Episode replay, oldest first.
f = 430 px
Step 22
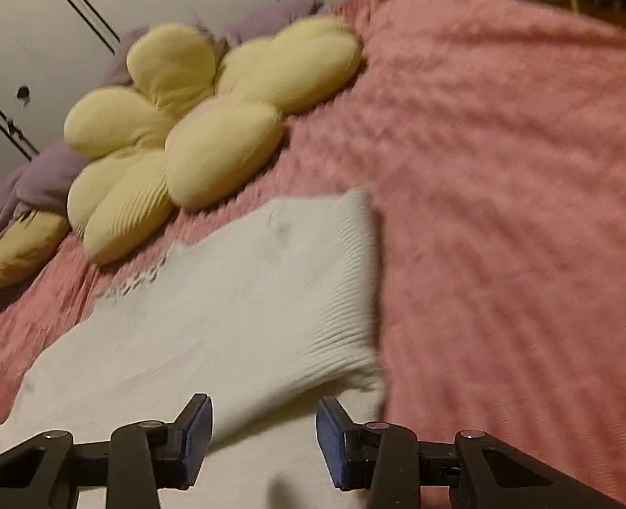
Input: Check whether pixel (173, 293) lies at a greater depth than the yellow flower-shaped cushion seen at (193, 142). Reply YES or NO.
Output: NO
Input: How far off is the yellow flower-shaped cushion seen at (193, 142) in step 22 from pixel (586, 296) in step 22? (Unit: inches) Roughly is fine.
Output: About 17 inches apart.
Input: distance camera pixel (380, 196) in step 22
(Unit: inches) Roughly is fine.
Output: 12 inches.
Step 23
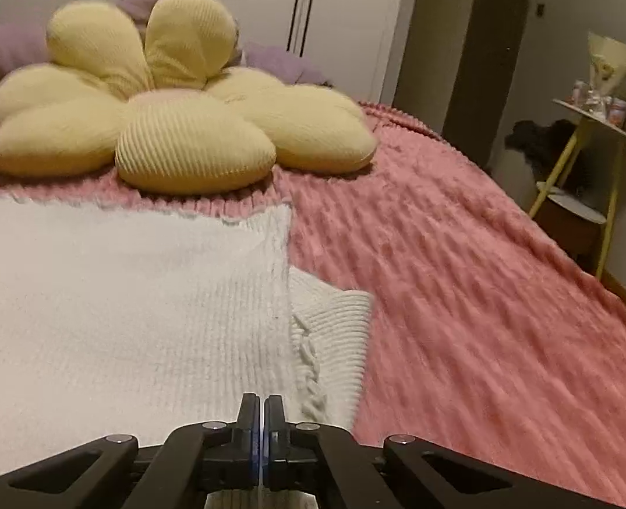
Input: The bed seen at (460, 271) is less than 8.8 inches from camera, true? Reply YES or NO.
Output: NO
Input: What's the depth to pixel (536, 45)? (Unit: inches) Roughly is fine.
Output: It's roughly 95 inches from the lens.
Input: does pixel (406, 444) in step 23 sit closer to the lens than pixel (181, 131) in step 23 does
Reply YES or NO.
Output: YES
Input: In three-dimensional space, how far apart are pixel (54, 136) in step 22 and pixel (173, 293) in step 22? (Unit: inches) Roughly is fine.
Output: Straight line: 87 inches.
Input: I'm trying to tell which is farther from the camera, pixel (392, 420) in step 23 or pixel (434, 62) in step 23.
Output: Pixel (434, 62) in step 23 sits farther back.
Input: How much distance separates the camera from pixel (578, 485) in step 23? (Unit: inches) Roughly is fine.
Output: Looks like 7 inches.
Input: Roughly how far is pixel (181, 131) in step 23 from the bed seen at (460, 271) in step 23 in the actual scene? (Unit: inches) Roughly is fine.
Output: 11 inches or so.
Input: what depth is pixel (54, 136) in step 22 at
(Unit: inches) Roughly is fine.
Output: I'd estimate 80 inches.
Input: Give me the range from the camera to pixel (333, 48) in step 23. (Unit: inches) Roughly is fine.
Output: 76 inches or so.
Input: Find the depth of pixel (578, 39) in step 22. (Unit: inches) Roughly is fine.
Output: 12 inches, roughly.
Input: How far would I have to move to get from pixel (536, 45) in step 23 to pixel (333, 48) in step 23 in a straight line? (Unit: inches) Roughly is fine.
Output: Around 62 inches, point to point.
